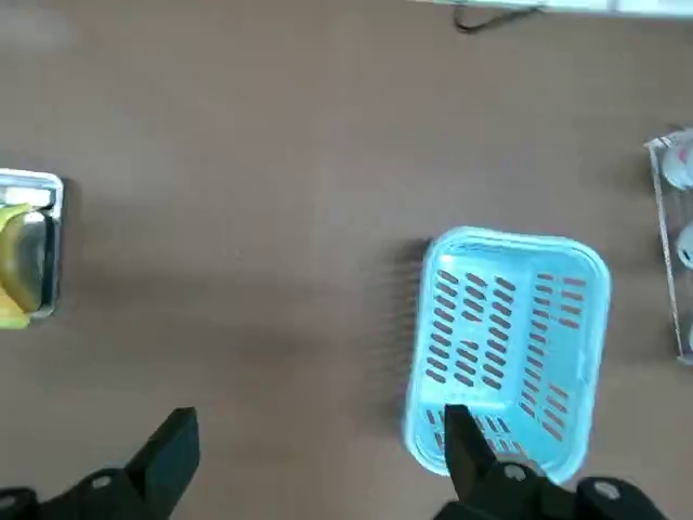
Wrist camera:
Tell me how far into the scene the basket seen at column 502, row 346 sits, measured from the camera. Give it in centimetres.
60.6 cm
how far away is the point at column 615, row 134 from the camera in this shot
Give it in centimetres.
59.6 cm
is the point at column 462, row 30 further away than 100 cm from cam
No
